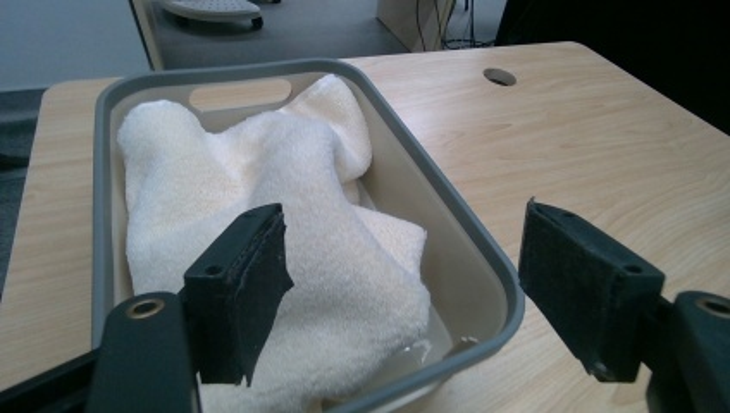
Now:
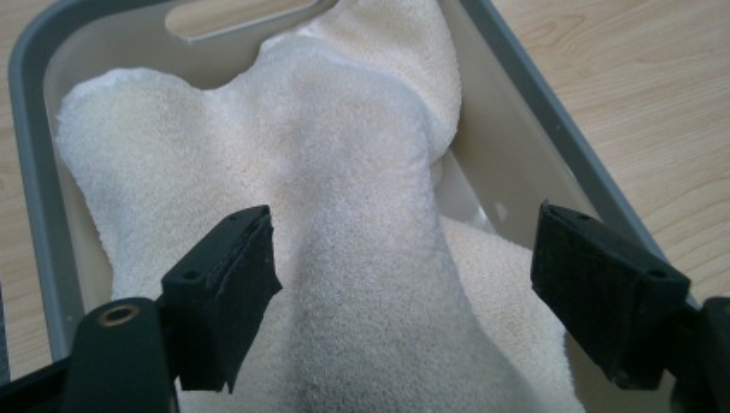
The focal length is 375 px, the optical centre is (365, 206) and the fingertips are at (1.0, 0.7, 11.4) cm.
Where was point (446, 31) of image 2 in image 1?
[361, 116]
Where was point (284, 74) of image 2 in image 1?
[260, 121]
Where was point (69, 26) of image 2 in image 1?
[134, 88]
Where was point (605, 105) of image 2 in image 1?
[477, 180]
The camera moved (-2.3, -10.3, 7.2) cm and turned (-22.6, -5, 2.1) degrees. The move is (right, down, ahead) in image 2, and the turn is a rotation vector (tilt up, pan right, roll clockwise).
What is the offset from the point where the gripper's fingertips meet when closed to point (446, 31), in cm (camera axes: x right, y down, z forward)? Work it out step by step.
In image 1: (361, 116)
Lens distortion: small
Without the rotation = (361, 116) rotated by (22.6, 5, -2.1) degrees = (390, -68)
Shift in y = -68 - 31 = -99 px
Pixels from centre = -68 - 206 = -274 px
Depth = (focal length * move down - pixels from centre * move ahead) / shift = (375 * (-10.3) - (-274) * 7.2) / (-99) = (-3862.5 - (-1972.8)) / (-99) = -1889.7 / (-99) = 19.1 cm
Right of the camera = (x - centre x) * depth / focal length = (446 - 365) * 19.1 / 375 = 4.1 cm
Down from the camera = (y - centre y) * depth / focal length = (31 - 206) * 19.1 / 375 = -8.9 cm
From the fingertips = (right, down, depth) - fingertips = (4.1, -8.9, 19.1) - (1.0, 0.7, 11.4) = (3.1, -9.6, 7.7) cm
Is that point where the fingertips would close? no
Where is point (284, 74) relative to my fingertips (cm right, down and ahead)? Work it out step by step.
In image 1: (260, 121)
Lens distortion: small
Without the rotation = (260, 121) rotated by (22.6, 5, -2.1) degrees = (272, -51)
Shift in y = -51 - 74 = -125 px
Pixels from centre = -51 - 206 = -257 px
Depth = (focal length * move down - pixels from centre * move ahead) / shift = (375 * (-10.3) - (-257) * 7.2) / (-125) = (-3862.5 - (-1850.4)) / (-125) = -2012.1 / (-125) = 16.1 cm
Right of the camera = (x - centre x) * depth / focal length = (284 - 365) * 16.1 / 375 = -3.5 cm
Down from the camera = (y - centre y) * depth / focal length = (74 - 206) * 16.1 / 375 = -5.7 cm
From the fingertips = (right, down, depth) - fingertips = (-3.5, -5.7, 16.1) - (1.0, 0.7, 11.4) = (-4.5, -6.4, 4.7) cm
Is that point where the fingertips would close? no
